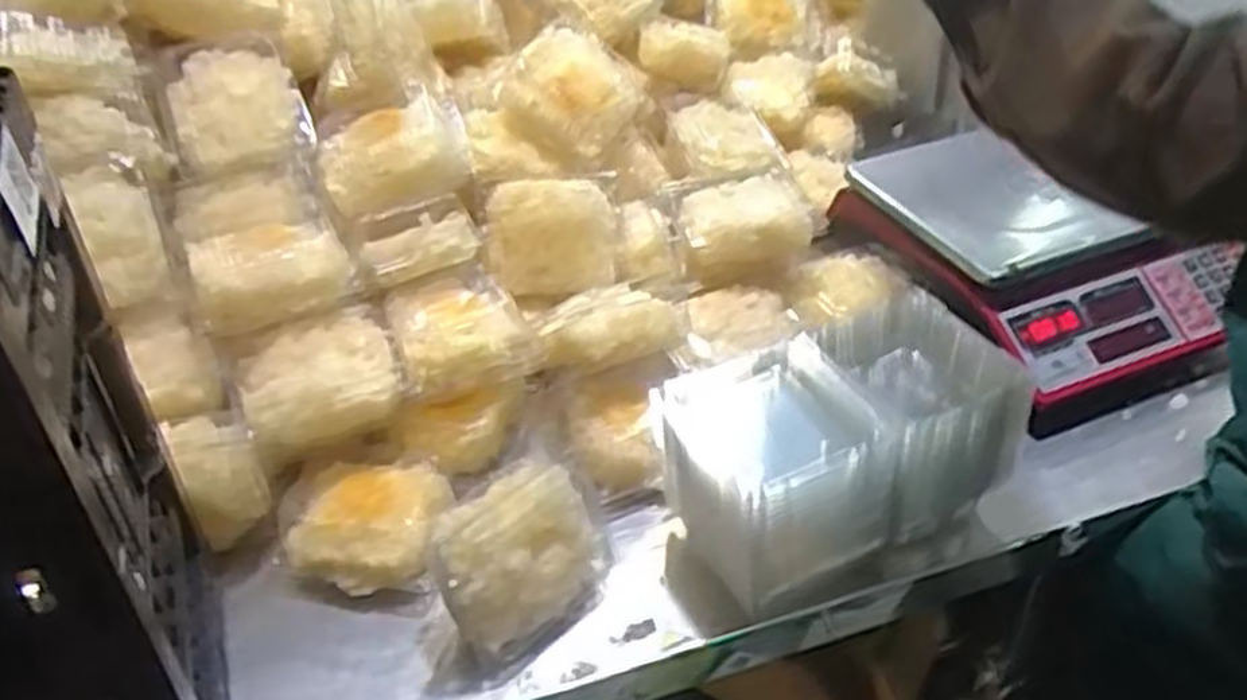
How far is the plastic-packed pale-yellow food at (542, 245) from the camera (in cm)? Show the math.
Opposite edges: (485, 237), (618, 237)
Actual span ≈ 11.6 cm
Span in pixels = 618 - 485 = 133 px
Focal length ≈ 1030 px
Depth = focal length × actual span / span in pixels = 1030 × 11.6 / 133 = 89.8 cm
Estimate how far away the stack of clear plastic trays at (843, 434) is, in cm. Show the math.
Opposite edges: (690, 541), (1022, 365)
Actual span ≈ 27.3 cm
Span in pixels = √((1022 - 690)² + (541 - 365)²) = 376 px
Depth = focal length × actual span / span in pixels = 1030 × 27.3 / 376 = 74.8 cm
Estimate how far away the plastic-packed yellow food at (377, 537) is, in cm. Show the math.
Opposite edges: (283, 501), (454, 501)
Actual span ≈ 12.5 cm
Span in pixels = 454 - 283 = 171 px
Depth = focal length × actual span / span in pixels = 1030 × 12.5 / 171 = 75.3 cm
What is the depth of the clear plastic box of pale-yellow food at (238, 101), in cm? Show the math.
Opposite edges: (163, 105), (305, 106)
Actual span ≈ 12.1 cm
Span in pixels = √((305 - 163)² + (106 - 105)²) = 142 px
Depth = focal length × actual span / span in pixels = 1030 × 12.1 / 142 = 87.8 cm
